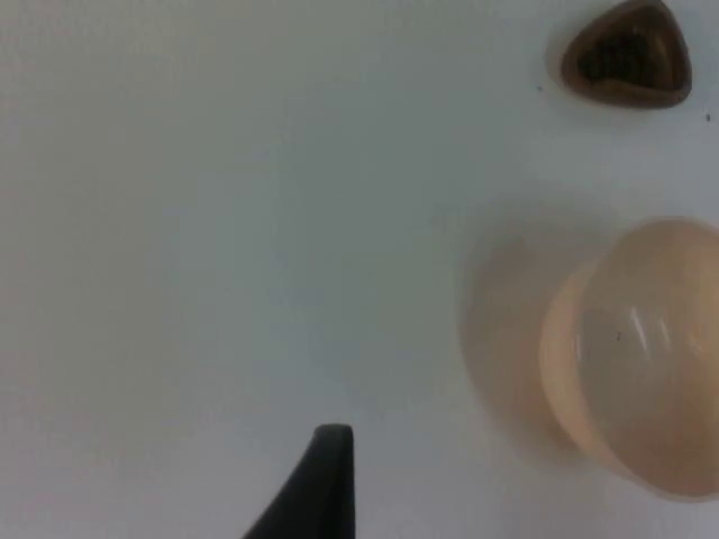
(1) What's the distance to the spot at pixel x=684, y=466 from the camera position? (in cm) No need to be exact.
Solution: approx. 39 cm
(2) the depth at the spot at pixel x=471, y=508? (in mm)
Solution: approx. 371 mm
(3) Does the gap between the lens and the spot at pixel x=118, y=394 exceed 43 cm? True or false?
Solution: false
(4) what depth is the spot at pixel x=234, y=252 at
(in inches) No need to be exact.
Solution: approx. 14 in
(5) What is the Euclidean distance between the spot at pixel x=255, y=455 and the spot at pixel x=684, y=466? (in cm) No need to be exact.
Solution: approx. 24 cm
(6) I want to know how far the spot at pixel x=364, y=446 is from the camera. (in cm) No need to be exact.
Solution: approx. 36 cm
